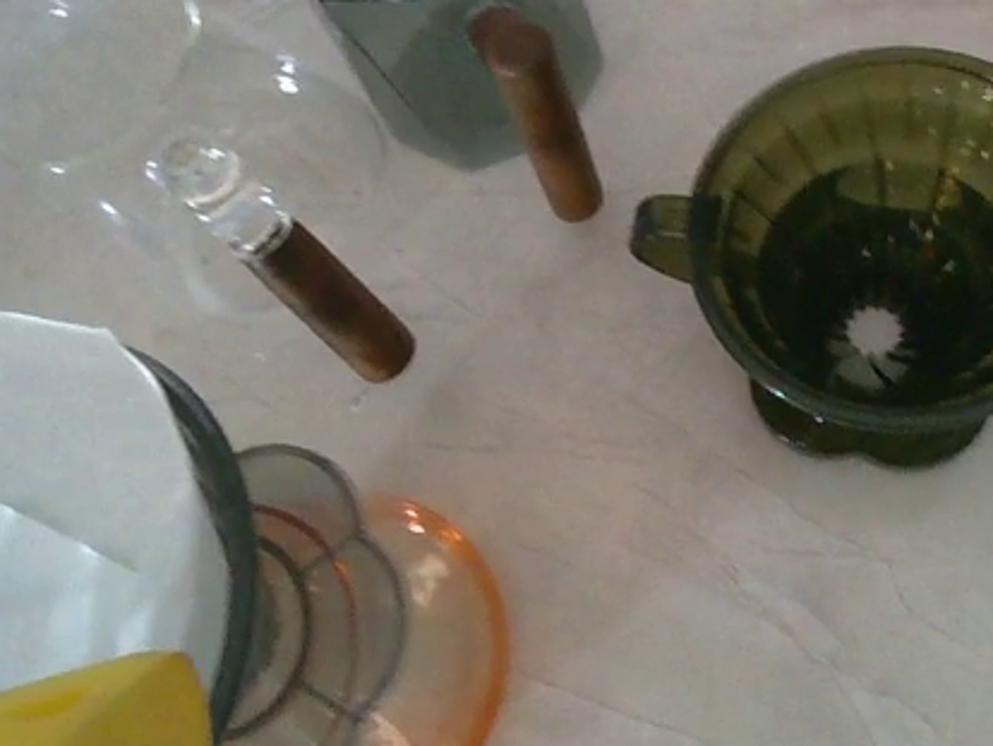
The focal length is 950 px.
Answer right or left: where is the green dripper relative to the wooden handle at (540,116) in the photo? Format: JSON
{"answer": "right"}
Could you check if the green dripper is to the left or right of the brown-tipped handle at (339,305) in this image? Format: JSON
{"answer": "right"}
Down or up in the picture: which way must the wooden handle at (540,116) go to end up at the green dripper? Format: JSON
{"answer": "down"}
